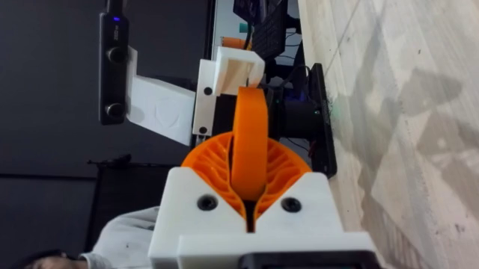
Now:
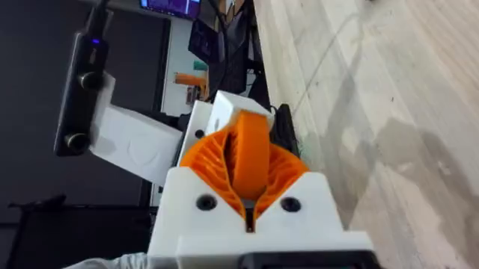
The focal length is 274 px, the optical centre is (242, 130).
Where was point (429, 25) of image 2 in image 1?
out of view
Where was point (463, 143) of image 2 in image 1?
out of view
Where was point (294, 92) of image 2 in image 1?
[327, 50]
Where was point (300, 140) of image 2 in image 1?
[330, 100]
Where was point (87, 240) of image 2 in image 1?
[149, 194]
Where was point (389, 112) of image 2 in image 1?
[415, 66]
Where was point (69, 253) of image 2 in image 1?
[136, 204]
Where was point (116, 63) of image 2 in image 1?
[166, 31]
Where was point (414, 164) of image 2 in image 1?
[434, 121]
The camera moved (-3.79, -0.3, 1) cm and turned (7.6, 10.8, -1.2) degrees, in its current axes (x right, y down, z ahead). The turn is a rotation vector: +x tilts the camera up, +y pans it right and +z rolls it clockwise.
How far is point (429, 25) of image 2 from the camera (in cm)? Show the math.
Match in image 1: out of view, so can't triangulate
Depth ≈ 24.5 cm
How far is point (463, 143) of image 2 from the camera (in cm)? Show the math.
Match in image 1: out of view, so can't triangulate
Depth ≈ 20.6 cm
